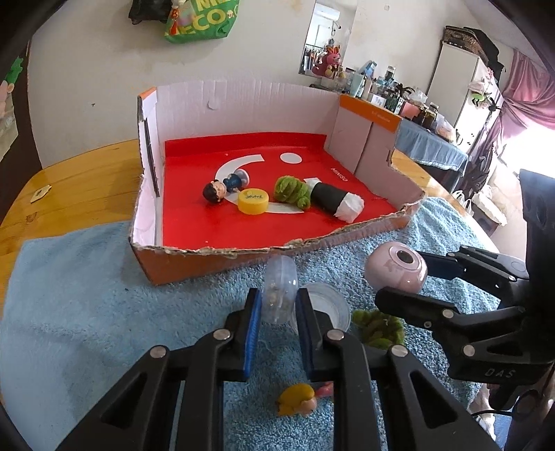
The breadth of the yellow disc is about 2.8 cm.
Side to side, the width of the green fuzzy roll at (x=290, y=190) is about 3.7 cm.
Looking at the green fuzzy roll at (x=290, y=190) and the small yellow toy at (x=297, y=398), what sits nearer the lens is the small yellow toy.
